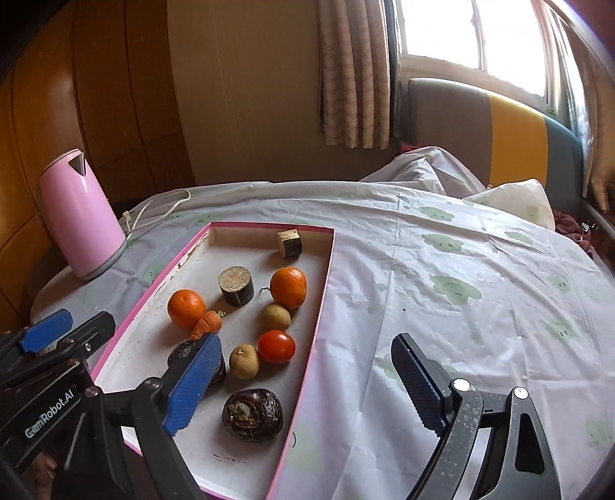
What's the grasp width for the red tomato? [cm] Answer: 3.0 centimetres
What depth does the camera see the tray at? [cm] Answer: 18.7 centimetres
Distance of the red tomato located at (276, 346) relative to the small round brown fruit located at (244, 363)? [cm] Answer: 2.9 centimetres
